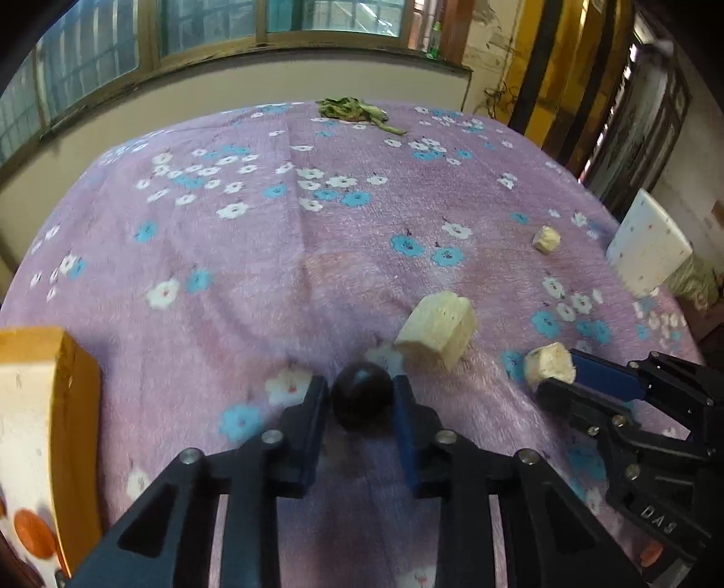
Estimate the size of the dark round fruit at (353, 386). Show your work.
Physical size ≈ 2.5 cm
Edge pixels: (340, 371), (378, 415)
Size in the image = √((378 − 340)² + (415 − 371)²) = 58 px
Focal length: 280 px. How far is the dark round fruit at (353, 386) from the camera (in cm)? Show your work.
Distance from the camera = focal length × physical size / size in the image = 280 × 2.5 / 58 = 12.1 cm
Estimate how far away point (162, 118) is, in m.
0.68
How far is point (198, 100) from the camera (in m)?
0.69
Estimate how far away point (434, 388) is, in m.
0.13
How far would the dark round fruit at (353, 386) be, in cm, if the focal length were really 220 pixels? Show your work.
Distance from the camera = focal length × physical size / size in the image = 220 × 2.5 / 58 = 9.5 cm
